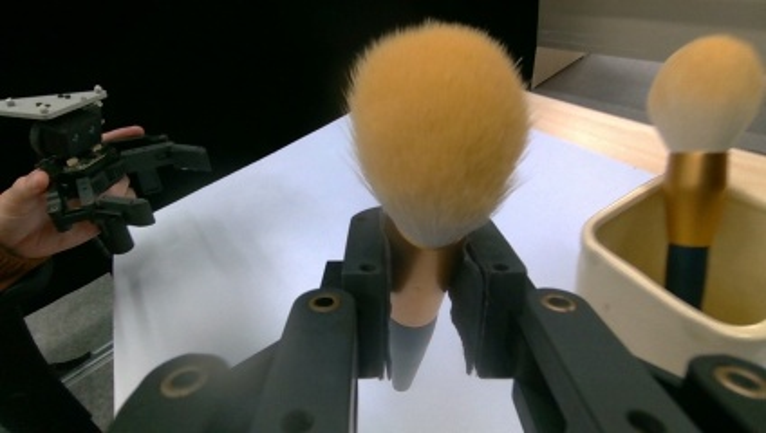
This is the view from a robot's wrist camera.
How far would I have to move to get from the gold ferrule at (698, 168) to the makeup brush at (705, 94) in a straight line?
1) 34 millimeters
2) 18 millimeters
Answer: 1
